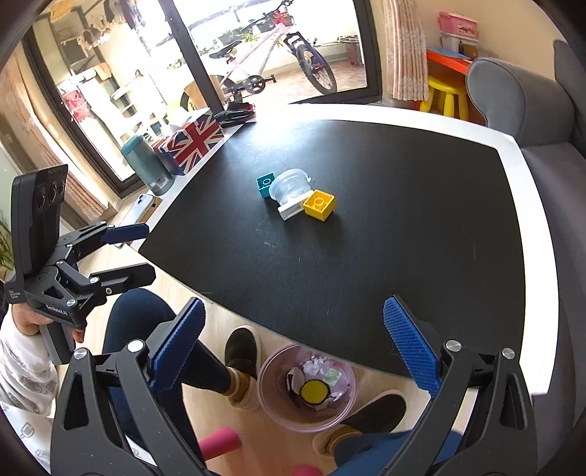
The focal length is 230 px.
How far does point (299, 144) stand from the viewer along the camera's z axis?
429mm

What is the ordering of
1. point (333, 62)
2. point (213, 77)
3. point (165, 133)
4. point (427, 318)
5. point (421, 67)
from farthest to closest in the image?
1. point (333, 62)
2. point (213, 77)
3. point (421, 67)
4. point (165, 133)
5. point (427, 318)

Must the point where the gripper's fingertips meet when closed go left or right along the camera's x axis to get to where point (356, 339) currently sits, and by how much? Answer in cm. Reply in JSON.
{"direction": "right", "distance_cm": 6.4}

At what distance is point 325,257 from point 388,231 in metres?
0.087

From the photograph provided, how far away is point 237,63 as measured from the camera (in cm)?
122.0

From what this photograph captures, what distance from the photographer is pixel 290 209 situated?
31.1 cm

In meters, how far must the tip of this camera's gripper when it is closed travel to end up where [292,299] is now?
0.127

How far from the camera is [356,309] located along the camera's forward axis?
225 millimetres

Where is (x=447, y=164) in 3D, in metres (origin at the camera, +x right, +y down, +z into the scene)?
(0.264, -0.125, 0.305)

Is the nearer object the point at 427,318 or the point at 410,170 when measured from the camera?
the point at 427,318

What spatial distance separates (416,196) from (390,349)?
0.212 meters

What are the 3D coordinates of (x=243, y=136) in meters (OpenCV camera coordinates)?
(-0.122, -0.253, 0.518)

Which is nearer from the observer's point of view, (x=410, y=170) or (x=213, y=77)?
(x=410, y=170)

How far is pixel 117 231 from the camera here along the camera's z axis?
19.3cm

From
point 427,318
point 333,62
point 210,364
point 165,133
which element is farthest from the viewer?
point 333,62

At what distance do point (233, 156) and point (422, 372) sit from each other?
0.505 metres

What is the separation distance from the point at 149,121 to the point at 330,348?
317.4cm

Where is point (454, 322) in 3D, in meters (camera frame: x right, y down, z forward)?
(0.173, 0.091, 0.182)

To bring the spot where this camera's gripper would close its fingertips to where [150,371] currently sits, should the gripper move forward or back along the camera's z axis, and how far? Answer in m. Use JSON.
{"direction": "back", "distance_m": 0.071}

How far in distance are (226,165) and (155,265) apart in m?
0.253

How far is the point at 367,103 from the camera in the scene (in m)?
1.321

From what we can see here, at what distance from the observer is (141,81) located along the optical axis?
1.781 m

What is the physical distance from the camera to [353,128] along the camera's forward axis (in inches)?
16.59

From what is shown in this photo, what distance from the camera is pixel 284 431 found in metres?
0.476

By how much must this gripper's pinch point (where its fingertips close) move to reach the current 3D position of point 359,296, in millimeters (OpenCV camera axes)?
(72, 28, 104)

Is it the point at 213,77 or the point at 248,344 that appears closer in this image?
the point at 248,344

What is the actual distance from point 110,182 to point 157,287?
48.25 inches
